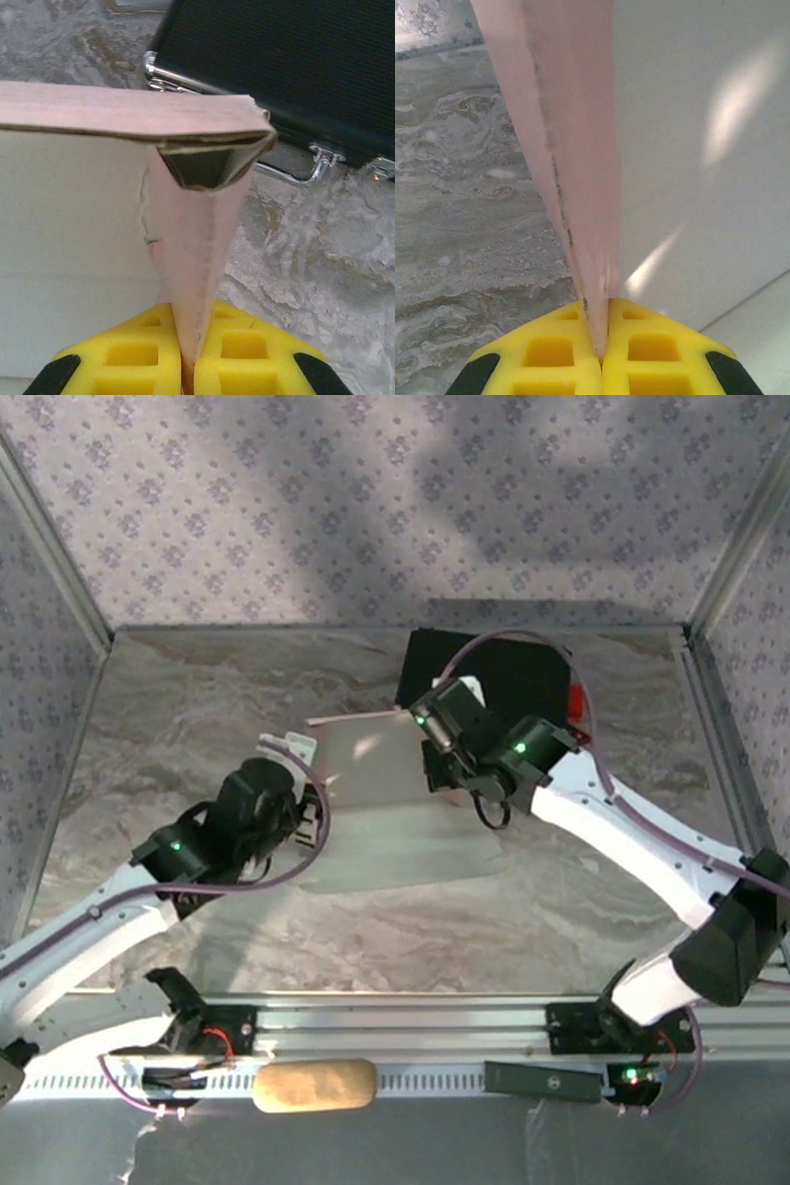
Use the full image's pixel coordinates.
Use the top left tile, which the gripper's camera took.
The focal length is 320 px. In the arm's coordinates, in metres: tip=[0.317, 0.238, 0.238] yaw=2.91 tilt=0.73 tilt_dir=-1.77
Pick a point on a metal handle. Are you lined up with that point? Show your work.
Metal handle: pixel (318, 170)
Spot straight below the gripper: (193, 301)
Gap right in the image ≈ 0.125 m
Gap up in the image ≈ 0.119 m
Image right, in the arm's axes = (cos(yaw), sin(yaw)) = (cos(2.91), sin(2.91)) = (-0.973, 0.230)
Image up, in the arm's axes = (-sin(yaw), cos(yaw)) = (-0.230, -0.973)
Move = gap right × image right + gap up × image up = 0.125 × (-0.973, 0.230) + 0.119 × (-0.230, -0.973) = (-0.149, -0.087) m
Target = tip + move = (0.317, 0.238) + (-0.149, -0.087) = (0.168, 0.151) m
Length of the move = √((-0.149)² + (-0.087)²) = 0.173 m
Lined up (within 0.02 m)? 0.173 ≥ 0.02, so no
